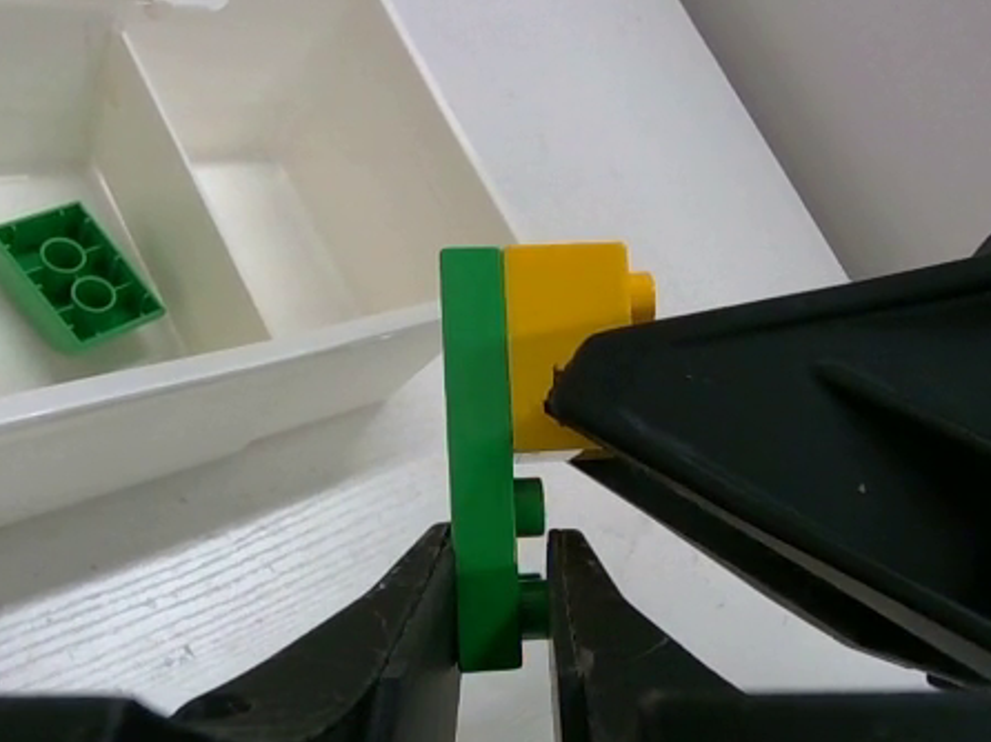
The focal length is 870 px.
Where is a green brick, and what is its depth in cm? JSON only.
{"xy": [52, 261], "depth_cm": 28.7}
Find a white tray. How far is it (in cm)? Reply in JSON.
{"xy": [241, 112], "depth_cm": 33.9}
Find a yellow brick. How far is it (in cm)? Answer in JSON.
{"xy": [572, 294], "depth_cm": 12.9}
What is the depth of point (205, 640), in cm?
28.0
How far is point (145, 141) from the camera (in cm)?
28.3
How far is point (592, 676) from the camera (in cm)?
8.3
